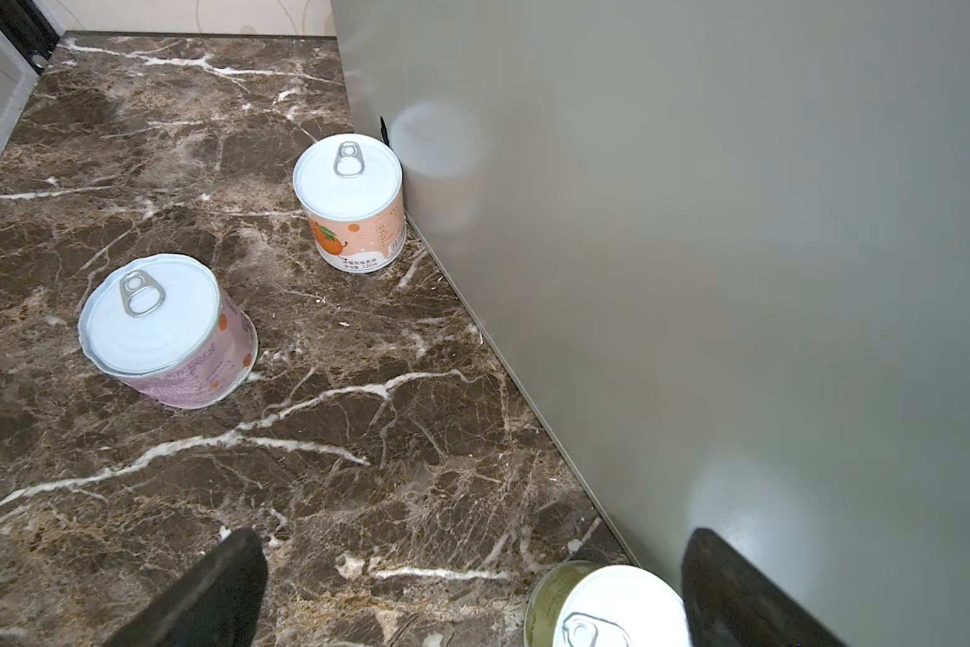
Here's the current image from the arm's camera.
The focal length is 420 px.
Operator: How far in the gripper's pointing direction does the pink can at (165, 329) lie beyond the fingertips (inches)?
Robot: 6 in
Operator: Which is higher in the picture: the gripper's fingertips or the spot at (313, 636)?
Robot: the gripper's fingertips
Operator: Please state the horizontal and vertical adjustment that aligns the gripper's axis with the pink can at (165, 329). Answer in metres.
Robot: 0.17 m left, 0.03 m down
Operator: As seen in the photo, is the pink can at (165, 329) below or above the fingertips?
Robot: above
